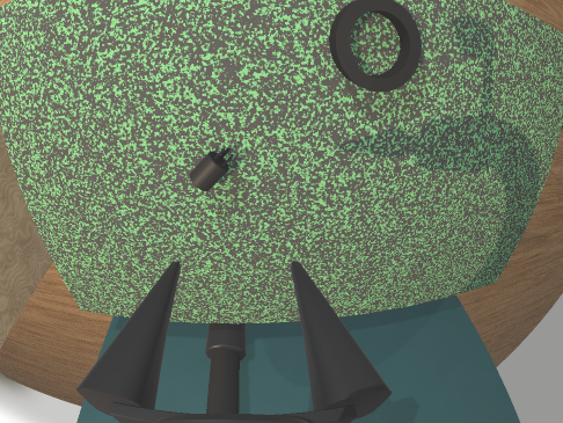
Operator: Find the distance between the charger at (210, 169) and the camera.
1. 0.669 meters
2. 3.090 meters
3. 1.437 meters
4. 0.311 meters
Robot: 4
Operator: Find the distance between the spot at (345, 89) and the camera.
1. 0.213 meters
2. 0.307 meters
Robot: 2
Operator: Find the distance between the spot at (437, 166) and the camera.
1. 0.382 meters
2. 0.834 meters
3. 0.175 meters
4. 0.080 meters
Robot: 1
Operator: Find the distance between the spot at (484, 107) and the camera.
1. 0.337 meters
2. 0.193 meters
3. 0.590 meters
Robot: 1
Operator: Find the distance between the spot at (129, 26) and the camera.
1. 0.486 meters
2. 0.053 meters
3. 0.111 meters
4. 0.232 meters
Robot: 4
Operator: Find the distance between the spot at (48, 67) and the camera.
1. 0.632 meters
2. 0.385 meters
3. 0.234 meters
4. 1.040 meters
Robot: 3
